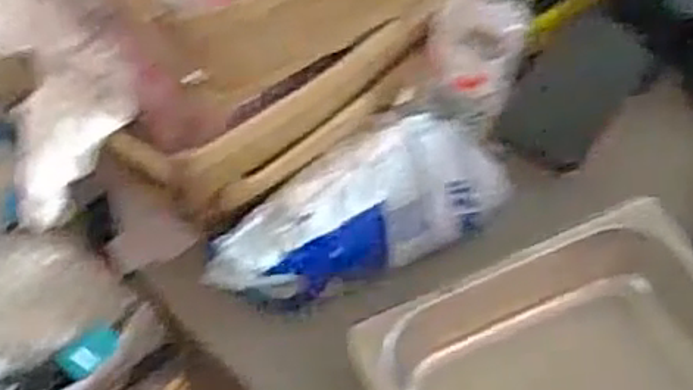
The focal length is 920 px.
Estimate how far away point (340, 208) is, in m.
0.685
